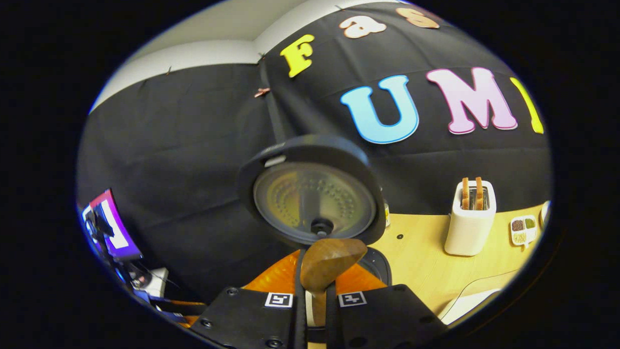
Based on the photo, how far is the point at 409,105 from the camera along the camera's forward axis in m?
0.474

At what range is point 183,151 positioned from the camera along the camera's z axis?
0.660m

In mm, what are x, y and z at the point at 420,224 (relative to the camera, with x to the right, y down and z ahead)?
(415, 211, 469)

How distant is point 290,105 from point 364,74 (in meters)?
0.437

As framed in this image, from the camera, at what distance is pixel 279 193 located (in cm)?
23.1

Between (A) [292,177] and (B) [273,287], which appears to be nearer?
(B) [273,287]

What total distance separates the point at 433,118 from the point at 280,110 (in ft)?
2.557

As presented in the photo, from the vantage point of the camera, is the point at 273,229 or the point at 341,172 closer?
the point at 341,172

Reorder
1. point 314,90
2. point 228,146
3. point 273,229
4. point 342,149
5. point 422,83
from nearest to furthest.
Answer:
point 342,149 → point 273,229 → point 422,83 → point 314,90 → point 228,146

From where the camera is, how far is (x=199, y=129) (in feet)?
2.415

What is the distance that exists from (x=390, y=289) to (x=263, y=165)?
0.183 meters

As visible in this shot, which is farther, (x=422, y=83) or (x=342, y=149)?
(x=422, y=83)

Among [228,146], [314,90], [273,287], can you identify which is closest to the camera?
[273,287]

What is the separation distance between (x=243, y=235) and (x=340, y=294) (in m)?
1.094

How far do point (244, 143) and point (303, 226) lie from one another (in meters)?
0.833

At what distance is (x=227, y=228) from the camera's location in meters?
0.898

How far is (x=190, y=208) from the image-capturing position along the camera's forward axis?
71.5cm

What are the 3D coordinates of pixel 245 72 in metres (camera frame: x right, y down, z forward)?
(-0.485, -0.863, 0.890)

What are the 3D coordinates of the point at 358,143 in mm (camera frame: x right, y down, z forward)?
(222, -163, 698)

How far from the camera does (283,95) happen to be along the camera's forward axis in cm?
82.1

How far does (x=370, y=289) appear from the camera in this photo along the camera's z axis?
0.217ft

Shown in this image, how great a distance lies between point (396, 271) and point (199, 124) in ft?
3.822

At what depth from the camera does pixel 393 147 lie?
1.920 feet
